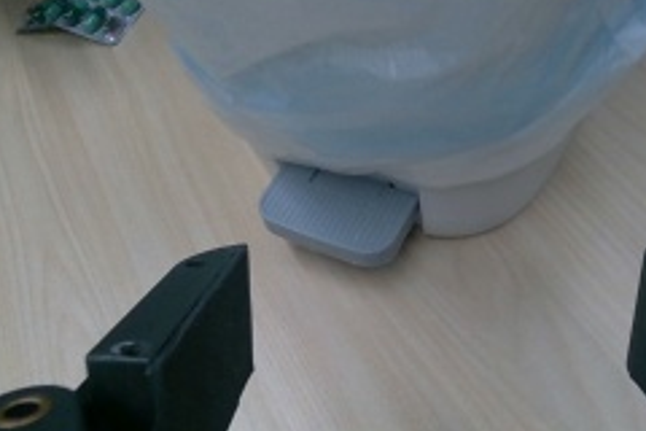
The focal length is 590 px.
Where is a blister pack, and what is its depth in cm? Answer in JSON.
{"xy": [82, 6], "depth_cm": 39.2}
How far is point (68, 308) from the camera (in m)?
0.28
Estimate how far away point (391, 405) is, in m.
0.24
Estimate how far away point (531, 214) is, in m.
0.28
